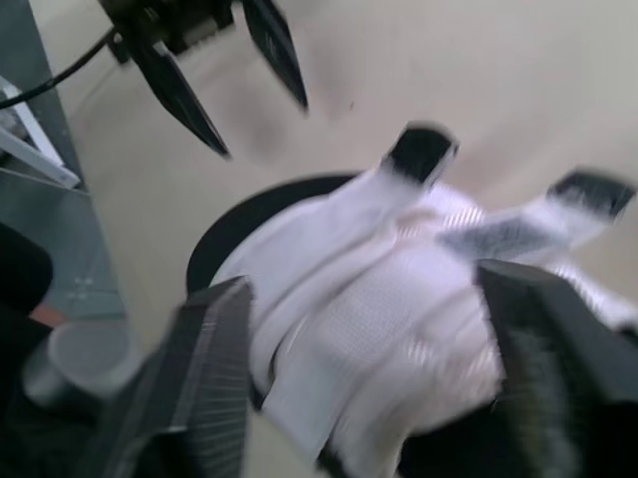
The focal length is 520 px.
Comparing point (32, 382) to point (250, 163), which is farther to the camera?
point (32, 382)

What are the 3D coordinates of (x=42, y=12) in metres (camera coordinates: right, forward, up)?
(-0.228, 0.425, 0.187)

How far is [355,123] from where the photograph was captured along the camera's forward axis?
247 mm

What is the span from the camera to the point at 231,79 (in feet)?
0.974

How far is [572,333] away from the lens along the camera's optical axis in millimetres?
70

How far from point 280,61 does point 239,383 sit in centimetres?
17.8

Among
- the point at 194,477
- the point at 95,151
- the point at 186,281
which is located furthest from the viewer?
the point at 95,151

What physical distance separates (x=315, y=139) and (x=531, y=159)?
102mm

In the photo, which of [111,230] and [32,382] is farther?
[32,382]

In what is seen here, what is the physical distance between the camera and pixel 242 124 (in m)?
0.277

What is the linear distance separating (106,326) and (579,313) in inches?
17.57

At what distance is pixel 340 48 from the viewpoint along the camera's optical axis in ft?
0.904

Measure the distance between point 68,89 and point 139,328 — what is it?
0.702ft

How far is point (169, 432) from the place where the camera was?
0.204 feet

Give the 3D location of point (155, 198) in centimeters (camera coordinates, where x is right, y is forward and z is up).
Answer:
(-8.9, 28.1, 2.2)

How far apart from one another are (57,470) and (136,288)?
0.623 ft

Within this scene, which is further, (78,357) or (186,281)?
(78,357)

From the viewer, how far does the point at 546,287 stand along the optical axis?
0.078 m

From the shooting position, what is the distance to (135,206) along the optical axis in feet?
0.933

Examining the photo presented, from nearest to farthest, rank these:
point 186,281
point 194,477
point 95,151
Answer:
point 194,477
point 186,281
point 95,151

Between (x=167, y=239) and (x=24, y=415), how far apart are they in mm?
250

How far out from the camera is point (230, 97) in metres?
0.291

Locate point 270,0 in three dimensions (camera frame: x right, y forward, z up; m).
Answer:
(-0.021, 0.225, 0.104)
